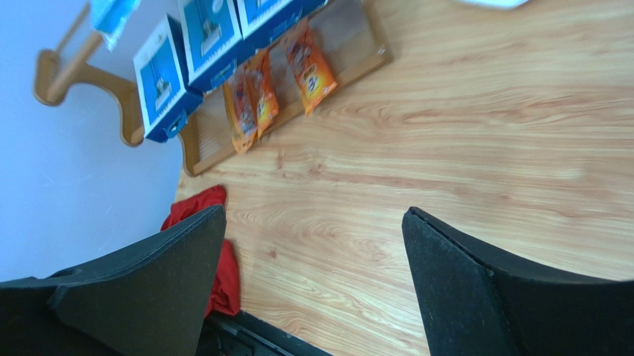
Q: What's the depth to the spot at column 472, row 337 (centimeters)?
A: About 8 cm.
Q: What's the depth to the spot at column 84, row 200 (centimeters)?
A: About 68 cm.
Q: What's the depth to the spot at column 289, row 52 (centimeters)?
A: About 57 cm.
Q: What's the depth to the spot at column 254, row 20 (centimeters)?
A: About 40 cm.
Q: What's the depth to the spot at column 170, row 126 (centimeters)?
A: About 49 cm.
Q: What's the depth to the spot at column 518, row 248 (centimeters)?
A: About 36 cm.
